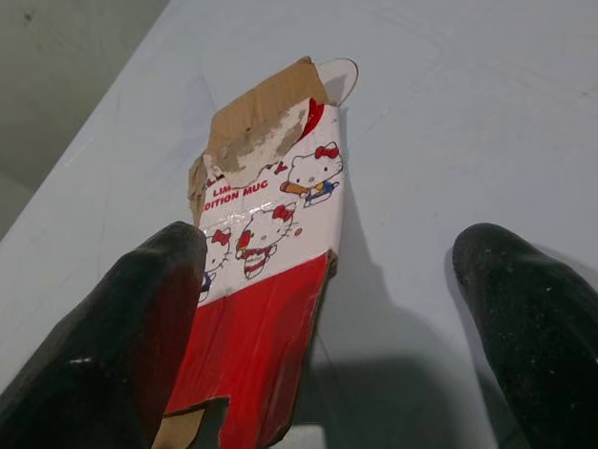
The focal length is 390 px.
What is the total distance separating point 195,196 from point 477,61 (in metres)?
0.14

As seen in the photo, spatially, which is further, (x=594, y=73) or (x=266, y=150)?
(x=266, y=150)

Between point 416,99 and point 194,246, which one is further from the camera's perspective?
point 416,99

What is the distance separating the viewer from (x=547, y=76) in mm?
127

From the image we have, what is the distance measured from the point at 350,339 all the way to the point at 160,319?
0.199 ft

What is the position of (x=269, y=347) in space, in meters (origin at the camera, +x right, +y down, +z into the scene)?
(-0.009, 0.035, 0.112)

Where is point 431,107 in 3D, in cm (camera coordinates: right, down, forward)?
(5.0, -4.5, 14.7)

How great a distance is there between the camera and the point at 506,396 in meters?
0.08

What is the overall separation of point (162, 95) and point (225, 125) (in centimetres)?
17.4

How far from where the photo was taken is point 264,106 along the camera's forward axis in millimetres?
191

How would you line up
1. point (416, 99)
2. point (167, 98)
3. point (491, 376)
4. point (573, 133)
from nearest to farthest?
point (491, 376), point (573, 133), point (416, 99), point (167, 98)

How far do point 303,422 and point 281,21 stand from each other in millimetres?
262

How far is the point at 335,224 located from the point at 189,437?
81 mm

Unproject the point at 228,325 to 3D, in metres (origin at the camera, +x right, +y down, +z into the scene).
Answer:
(-0.024, 0.034, 0.132)

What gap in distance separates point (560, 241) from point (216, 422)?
112 mm

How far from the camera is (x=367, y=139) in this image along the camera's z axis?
15.6 centimetres

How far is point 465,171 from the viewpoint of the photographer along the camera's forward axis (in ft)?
0.41

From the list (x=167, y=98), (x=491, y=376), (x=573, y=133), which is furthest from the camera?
(x=167, y=98)

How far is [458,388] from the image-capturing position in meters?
0.09

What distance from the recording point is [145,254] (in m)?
0.08

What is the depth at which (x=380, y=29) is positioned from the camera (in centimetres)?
19.5

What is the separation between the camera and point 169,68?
0.38 m
